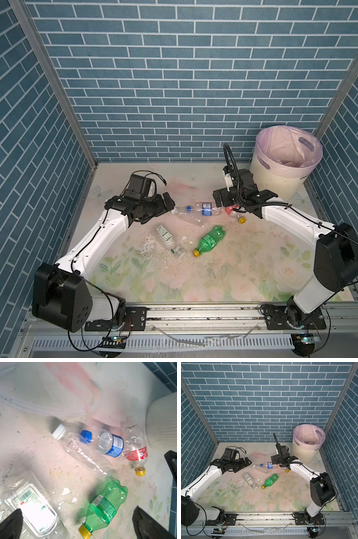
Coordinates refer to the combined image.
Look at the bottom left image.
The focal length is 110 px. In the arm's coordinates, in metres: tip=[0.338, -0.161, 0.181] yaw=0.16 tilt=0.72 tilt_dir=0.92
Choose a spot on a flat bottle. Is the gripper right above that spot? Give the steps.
Flat bottle: pixel (34, 503)
Going straight down, the gripper lands at: (32, 474)
Gap right in the picture ≈ -0.010 m
Gap up in the picture ≈ -0.032 m
Picture right, in the arm's axes = (cos(yaw), sin(yaw)) = (cos(0.16), sin(0.16)) = (0.987, 0.159)
Picture up, in the arm's axes = (-sin(yaw), cos(yaw)) = (-0.159, 0.987)
Move = gap right * picture right + gap up * picture up = -0.010 * (0.987, 0.159) + (-0.032) * (-0.159, 0.987) = (-0.005, -0.033) m
Goal = tip + move = (0.338, -0.161) + (-0.005, -0.033) = (0.333, -0.194) m
Distance to move = sqrt((-0.005)^2 + (-0.033)^2) = 0.033 m
Lined up (within 0.02 m)? 0.033 >= 0.02, so no
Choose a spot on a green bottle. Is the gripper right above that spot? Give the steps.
Green bottle: pixel (105, 505)
Going straight down, the gripper lands at: (32, 474)
Gap right in the picture ≈ 0.156 m
Gap up in the picture ≈ -0.080 m
Picture right, in the arm's axes = (cos(yaw), sin(yaw)) = (cos(0.16), sin(0.16)) = (0.987, 0.159)
Picture up, in the arm's axes = (-sin(yaw), cos(yaw)) = (-0.159, 0.987)
Move = gap right * picture right + gap up * picture up = 0.156 * (0.987, 0.159) + (-0.080) * (-0.159, 0.987) = (0.167, -0.054) m
Goal = tip + move = (0.338, -0.161) + (0.167, -0.054) = (0.505, -0.215) m
Distance to move = sqrt(0.167^2 + (-0.054)^2) = 0.176 m
Lined up (within 0.02 m)? 0.176 >= 0.02, so no
